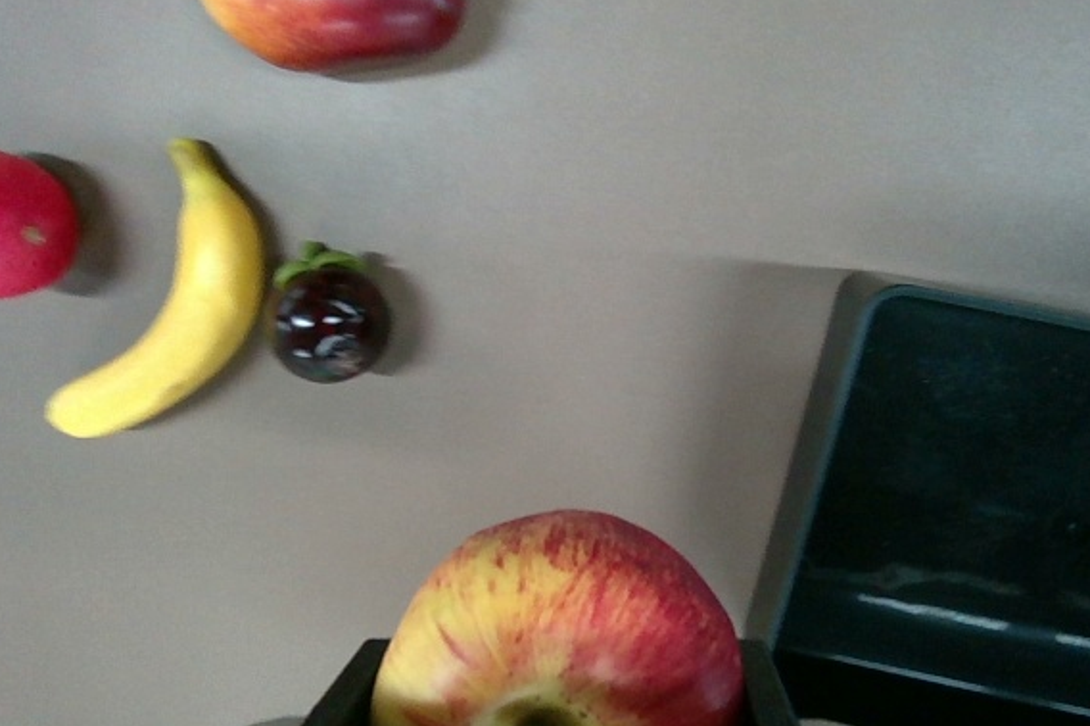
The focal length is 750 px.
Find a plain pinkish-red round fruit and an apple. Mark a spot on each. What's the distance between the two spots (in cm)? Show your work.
Plain pinkish-red round fruit: pixel (35, 223), depth ≈ 37.1 cm
Apple: pixel (555, 713), depth ≈ 12.1 cm
Gap across the image ≈ 31.5 cm
Depth gap = 37.1 - 12.1 = 25.0 cm
Distance = √(gap across the image² + depth gap²) = √(31.5² + 25.0²) = 40.2 cm
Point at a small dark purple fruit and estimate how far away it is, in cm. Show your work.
Position in the image: (329, 315)
Edges: (307, 379), (349, 254)
Size in pixels = √((349 - 307)² + (379 - 254)²) = 132 px
Real size ≈ 6.6 cm
Distance = focal length · real size / size in pixels = 750 · 6.6 / 132 = 37.5 cm
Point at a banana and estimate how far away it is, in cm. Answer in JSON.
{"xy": [202, 325], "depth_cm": 38.5}
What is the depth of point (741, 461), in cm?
40.6
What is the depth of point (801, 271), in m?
0.37
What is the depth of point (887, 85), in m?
0.33
